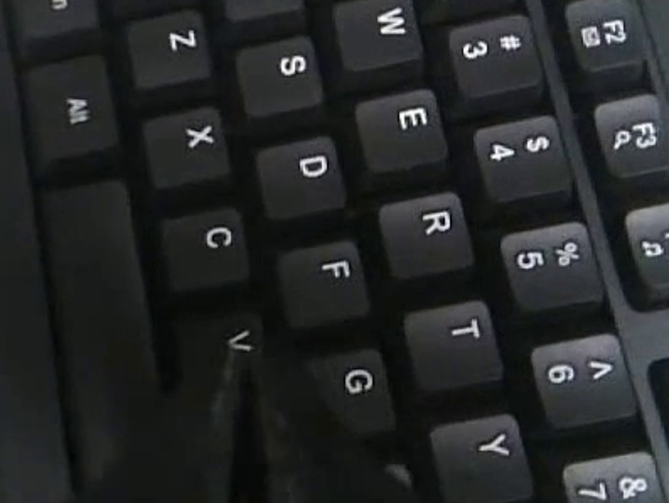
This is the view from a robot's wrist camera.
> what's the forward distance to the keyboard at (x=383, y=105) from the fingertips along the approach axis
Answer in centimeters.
Estimated 4.4 cm.
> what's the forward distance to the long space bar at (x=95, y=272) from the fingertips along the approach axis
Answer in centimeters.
Estimated 3.4 cm.
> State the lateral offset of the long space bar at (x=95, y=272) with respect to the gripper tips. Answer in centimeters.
Roughly 2.6 cm left for the long space bar at (x=95, y=272).
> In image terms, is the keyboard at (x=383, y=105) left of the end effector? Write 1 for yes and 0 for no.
0
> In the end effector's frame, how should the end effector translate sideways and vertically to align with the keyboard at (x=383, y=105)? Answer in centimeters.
The alignment correction needed for the keyboard at (x=383, y=105) in the gripper frame is 2.5 cm right and 4.0 cm up.
